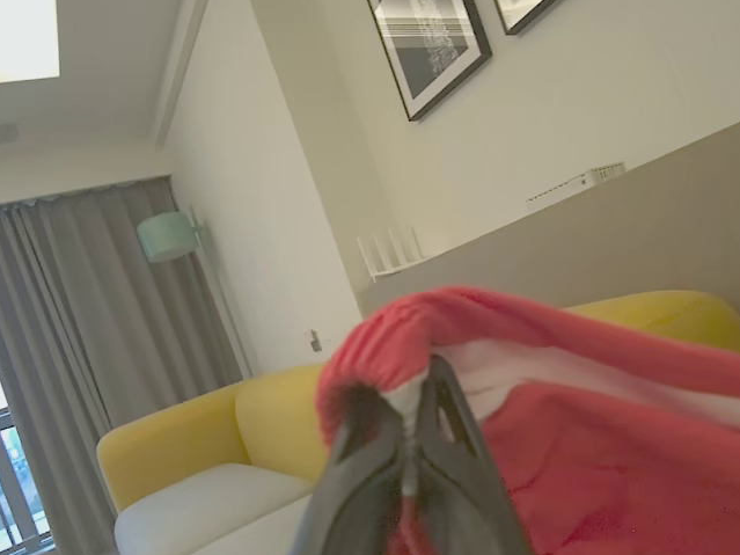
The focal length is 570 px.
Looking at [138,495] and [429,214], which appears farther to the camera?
[138,495]

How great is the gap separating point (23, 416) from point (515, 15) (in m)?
3.168

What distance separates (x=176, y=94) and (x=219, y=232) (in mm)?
752

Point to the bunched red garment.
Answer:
(708, 534)

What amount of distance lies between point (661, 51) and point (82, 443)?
3.343m

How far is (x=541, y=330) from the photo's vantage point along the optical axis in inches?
4.59

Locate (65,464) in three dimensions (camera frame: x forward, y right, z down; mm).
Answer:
(3164, -1699, 1043)

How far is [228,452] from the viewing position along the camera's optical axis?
265.8 centimetres

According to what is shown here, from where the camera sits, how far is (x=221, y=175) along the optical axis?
9.514ft

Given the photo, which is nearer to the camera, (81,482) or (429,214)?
(429,214)

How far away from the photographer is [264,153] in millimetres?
2388

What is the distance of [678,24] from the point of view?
3.763ft

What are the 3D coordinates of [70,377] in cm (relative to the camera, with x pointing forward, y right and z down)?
(328.3, -170.9, 57.2)

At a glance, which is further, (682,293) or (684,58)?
(684,58)

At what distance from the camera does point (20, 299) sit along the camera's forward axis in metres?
3.277

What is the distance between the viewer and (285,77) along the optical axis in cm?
212.2

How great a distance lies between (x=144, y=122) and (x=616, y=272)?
3156 mm

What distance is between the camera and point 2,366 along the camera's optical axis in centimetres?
316.5
